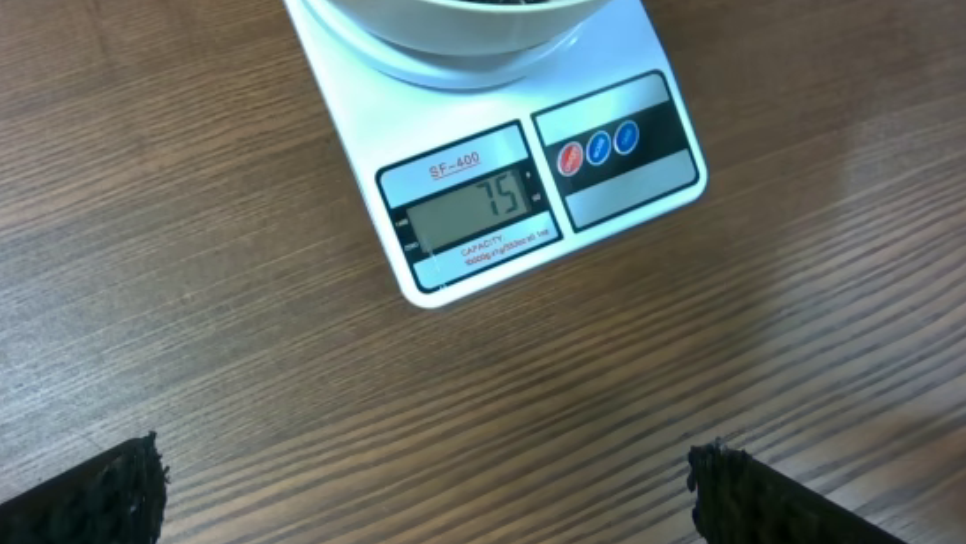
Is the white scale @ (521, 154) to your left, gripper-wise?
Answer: no
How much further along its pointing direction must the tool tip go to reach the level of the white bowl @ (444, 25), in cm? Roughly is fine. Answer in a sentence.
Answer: Ignoring sideways offset, the white bowl @ (444, 25) is ahead of the fingertips along the approach axis by 12 cm.
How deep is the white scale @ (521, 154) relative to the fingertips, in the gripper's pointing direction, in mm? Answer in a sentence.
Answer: The axial distance from the jaws to the white scale @ (521, 154) is 174 mm.
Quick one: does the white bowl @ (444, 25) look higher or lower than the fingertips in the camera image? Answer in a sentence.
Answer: In the camera image, the white bowl @ (444, 25) appears higher than the fingertips.
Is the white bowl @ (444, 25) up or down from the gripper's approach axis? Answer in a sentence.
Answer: To aim directly at the white bowl @ (444, 25), the end effector must shift, in its own frame, up.
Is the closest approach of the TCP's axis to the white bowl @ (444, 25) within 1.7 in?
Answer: no
